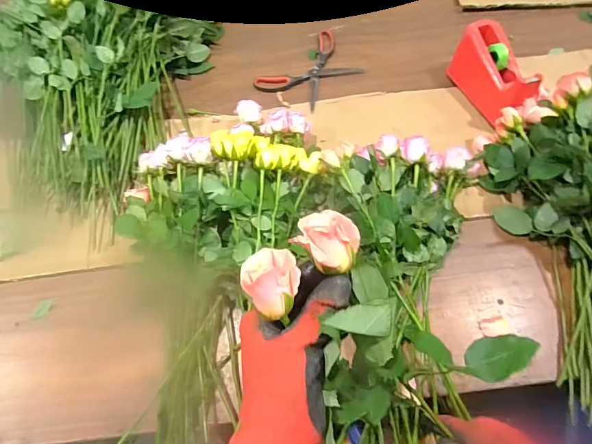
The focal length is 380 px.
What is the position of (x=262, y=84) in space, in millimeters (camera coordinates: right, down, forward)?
(-78, -315, 877)

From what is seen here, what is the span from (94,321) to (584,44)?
148.6 centimetres

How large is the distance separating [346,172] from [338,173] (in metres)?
0.013

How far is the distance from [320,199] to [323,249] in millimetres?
442

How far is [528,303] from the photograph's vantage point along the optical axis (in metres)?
0.634

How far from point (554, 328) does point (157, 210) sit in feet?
2.204

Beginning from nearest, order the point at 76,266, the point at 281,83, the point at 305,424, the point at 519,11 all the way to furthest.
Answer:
the point at 305,424
the point at 76,266
the point at 281,83
the point at 519,11

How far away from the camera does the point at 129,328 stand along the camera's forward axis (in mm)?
611

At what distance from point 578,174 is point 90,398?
2.737 feet

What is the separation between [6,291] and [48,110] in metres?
0.362

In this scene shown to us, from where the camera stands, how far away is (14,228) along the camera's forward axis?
2.369 ft

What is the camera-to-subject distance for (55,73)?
31.47 inches

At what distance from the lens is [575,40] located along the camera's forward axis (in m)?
1.161

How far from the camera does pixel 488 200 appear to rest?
0.704 m

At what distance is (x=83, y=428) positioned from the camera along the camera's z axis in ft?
1.869

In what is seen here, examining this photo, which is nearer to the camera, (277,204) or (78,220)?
(277,204)

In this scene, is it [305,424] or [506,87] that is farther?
[506,87]

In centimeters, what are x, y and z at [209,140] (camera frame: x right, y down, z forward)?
(-14.5, -13.5, 63.7)

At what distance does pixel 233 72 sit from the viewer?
90.6 cm

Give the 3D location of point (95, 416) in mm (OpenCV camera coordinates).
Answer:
(-302, 294, 576)

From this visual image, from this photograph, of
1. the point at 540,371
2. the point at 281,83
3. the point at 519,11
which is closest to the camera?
the point at 540,371

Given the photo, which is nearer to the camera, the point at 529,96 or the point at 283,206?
the point at 283,206

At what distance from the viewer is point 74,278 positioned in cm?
66.4
